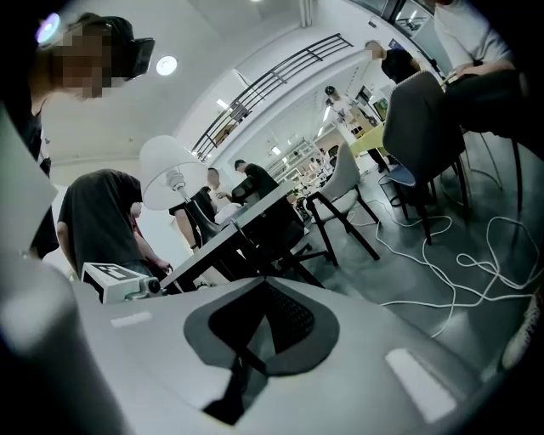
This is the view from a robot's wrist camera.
Give me the depth of point column 385, row 183. approx. 3.0 feet
Is point column 371, row 202 nearer than 2 feet to the camera or not? no
point column 190, row 170 or point column 291, row 118 nearer to camera point column 190, row 170
Work out which of point column 168, row 128 and point column 331, row 255 is closer to the camera. point column 331, row 255
